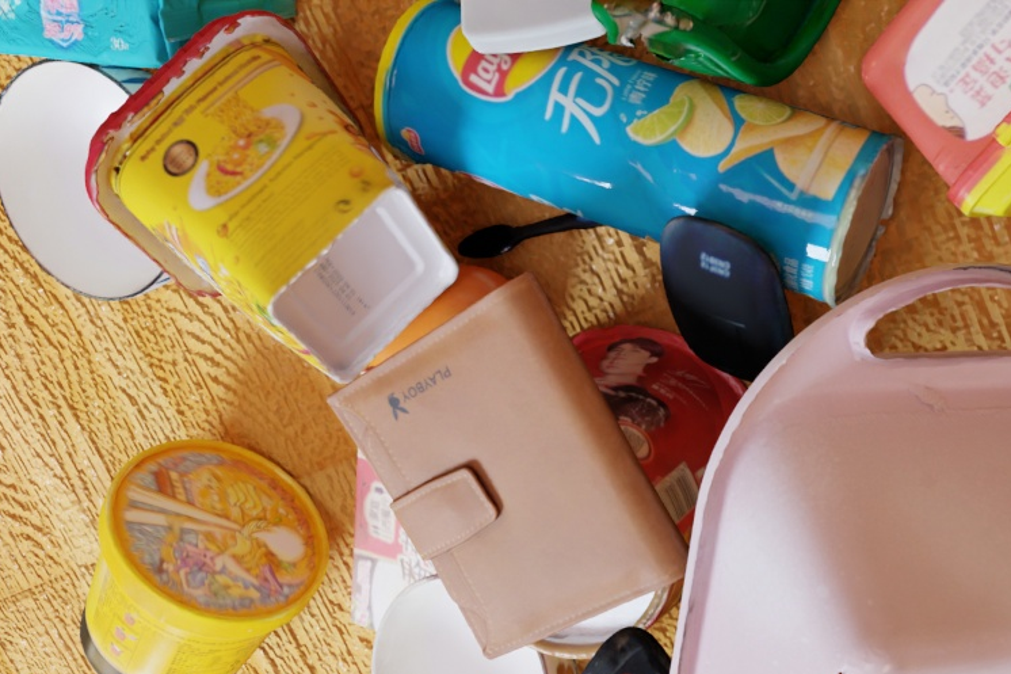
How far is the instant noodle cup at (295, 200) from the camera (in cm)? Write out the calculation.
Edges: (151, 77), (398, 334)
True size ≈ 15.5 cm
Size in the image = sqrt((398 - 151)^2 + (334 - 77)^2) = 356 px
Focal length ≈ 1240 px
Depth = focal length * true size / size in the image = 1240 * 15.5 / 356 = 54.0 cm
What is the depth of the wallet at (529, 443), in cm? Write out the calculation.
Edges: (431, 332), (602, 617)
True size ≈ 13.2 cm
Size in the image = sqrt((602 - 431)^2 + (617 - 332)^2) = 332 px
Depth = focal length * true size / size in the image = 1240 * 13.2 / 332 = 49.3 cm
